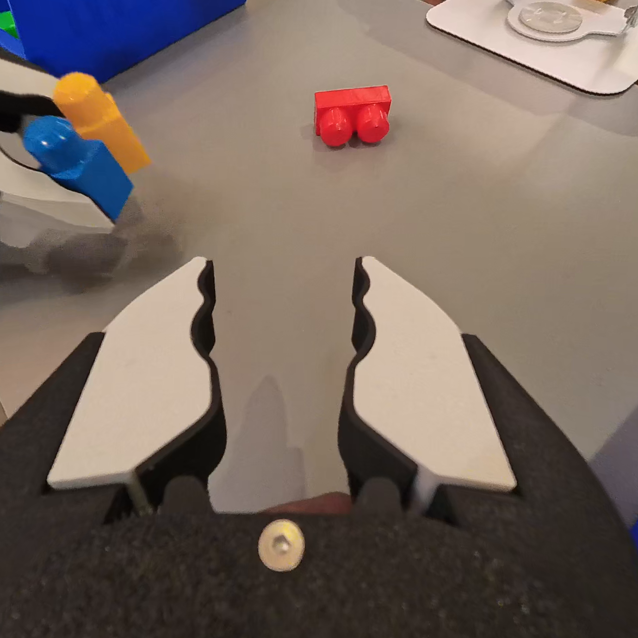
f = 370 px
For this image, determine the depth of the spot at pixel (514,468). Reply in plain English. The camera is 0.068 m from the spot at pixel (514,468).
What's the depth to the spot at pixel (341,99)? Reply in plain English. It's roughly 0.306 m from the lens.
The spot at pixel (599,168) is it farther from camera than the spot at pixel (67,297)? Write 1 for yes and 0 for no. 1
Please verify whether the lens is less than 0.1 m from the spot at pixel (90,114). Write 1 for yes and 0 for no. 0
